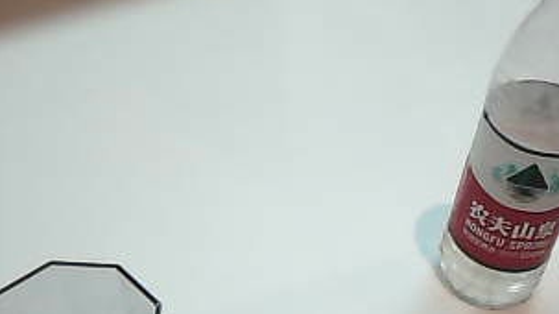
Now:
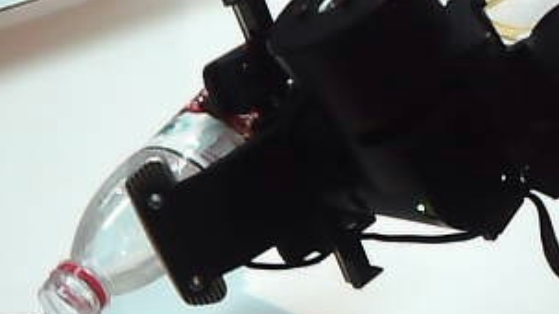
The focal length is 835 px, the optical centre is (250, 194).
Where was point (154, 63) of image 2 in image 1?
[247, 9]
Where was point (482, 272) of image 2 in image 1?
out of view
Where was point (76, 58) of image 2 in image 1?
out of view
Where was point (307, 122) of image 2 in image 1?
moved
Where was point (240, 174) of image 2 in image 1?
moved
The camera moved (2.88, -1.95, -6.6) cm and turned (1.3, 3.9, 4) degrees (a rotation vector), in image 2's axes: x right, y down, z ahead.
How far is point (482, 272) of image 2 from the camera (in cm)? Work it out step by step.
Match in image 1: out of view, so can't triangulate
Depth ~ 63.6 cm
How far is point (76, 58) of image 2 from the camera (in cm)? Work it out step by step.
Match in image 1: out of view, so can't triangulate
Depth ~ 82.0 cm
